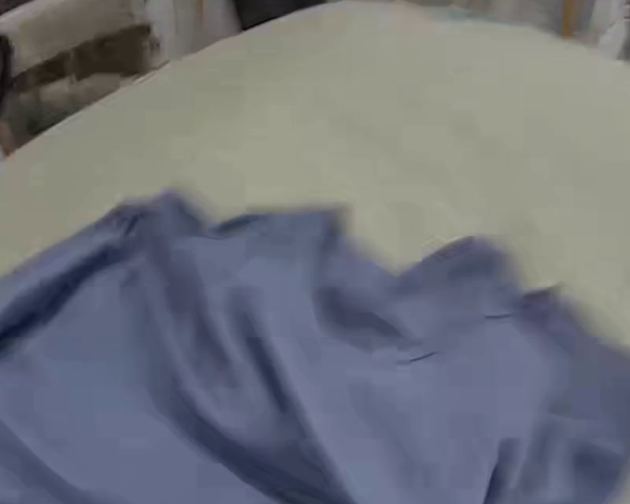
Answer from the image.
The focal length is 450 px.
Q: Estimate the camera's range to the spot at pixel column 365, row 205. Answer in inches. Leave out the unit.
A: 10.3
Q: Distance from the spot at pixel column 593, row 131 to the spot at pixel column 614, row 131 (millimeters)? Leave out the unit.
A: 26
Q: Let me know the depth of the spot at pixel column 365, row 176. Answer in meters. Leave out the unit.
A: 0.281
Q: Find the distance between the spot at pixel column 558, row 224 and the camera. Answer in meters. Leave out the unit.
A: 0.232
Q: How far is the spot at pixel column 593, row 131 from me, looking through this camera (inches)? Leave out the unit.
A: 12.7
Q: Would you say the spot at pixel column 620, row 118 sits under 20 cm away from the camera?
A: No.
